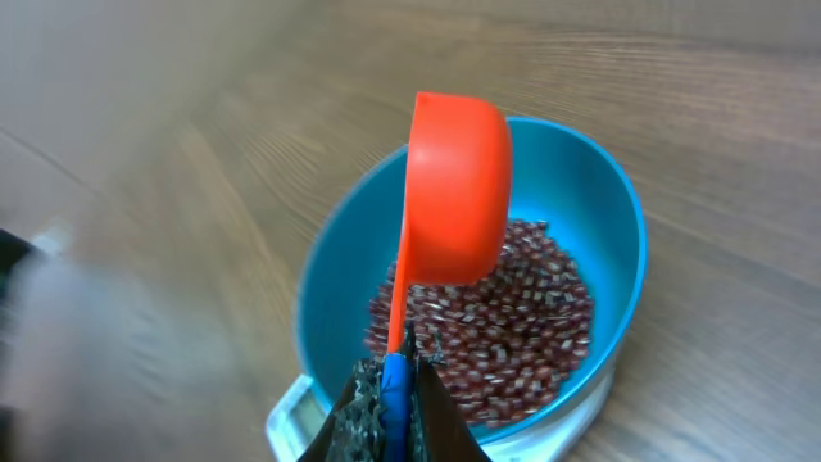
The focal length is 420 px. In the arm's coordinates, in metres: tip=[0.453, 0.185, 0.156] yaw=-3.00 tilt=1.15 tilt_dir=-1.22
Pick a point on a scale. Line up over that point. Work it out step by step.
Scale: pixel (540, 443)
Where the gripper would land: (492, 442)
Offset right in the picture ≈ 0.004 m
Offset up in the picture ≈ 0.014 m
Picture right, in the arm's axes = (cos(yaw), sin(yaw)) = (cos(-3.00), sin(-3.00)) = (-0.990, -0.141)
Picture up, in the arm's axes = (-sin(yaw), cos(yaw)) = (0.141, -0.990)
Move = offset right × picture right + offset up × picture up = 0.004 × (-0.990, -0.141) + 0.014 × (0.141, -0.990) = (-0.002, -0.014) m
Goal = tip + move = (0.453, 0.185) + (-0.002, -0.014) = (0.451, 0.171) m
Length of the move = √((-0.002)² + (-0.014)²) = 0.014 m
Lined up to begin with (within 0.02 m)? 0.014 < 0.02, so yes
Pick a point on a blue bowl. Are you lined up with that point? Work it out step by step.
Blue bowl: pixel (571, 191)
Where the gripper would land: (492, 442)
Offset right in the picture ≈ 0.050 m
Offset up in the picture ≈ 0.120 m
Picture right, in the arm's axes = (cos(yaw), sin(yaw)) = (cos(-3.00), sin(-3.00)) = (-0.990, -0.141)
Picture up, in the arm's axes = (-sin(yaw), cos(yaw)) = (0.141, -0.990)
Move = offset right × picture right + offset up × picture up = 0.050 × (-0.990, -0.141) + 0.120 × (0.141, -0.990) = (-0.033, -0.126) m
Goal = tip + move = (0.453, 0.185) + (-0.033, -0.126) = (0.420, 0.059) m
Length of the move = √((-0.033)² + (-0.126)²) = 0.130 m
Lined up (within 0.02 m)? 0.130 ≥ 0.02, so no
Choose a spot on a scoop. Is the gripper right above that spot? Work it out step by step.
Scoop: pixel (457, 177)
Where the gripper would land: (492, 442)
Offset right in the picture ≈ 0.019 m (measured parallel to the ground, though from here the point appears left of the landing spot)
Offset up in the picture ≈ 0.050 m
Picture right, in the arm's axes = (cos(yaw), sin(yaw)) = (cos(-3.00), sin(-3.00)) = (-0.990, -0.141)
Picture up, in the arm's axes = (-sin(yaw), cos(yaw)) = (0.141, -0.990)
Move = offset right × picture right + offset up × picture up = 0.019 × (-0.990, -0.141) + 0.050 × (0.141, -0.990) = (-0.012, -0.052) m
Goal = tip + move = (0.453, 0.185) + (-0.012, -0.052) = (0.441, 0.133) m
Length of the move = √((-0.012)² + (-0.052)²) = 0.053 m
Lined up (within 0.02 m)? 0.053 ≥ 0.02, so no
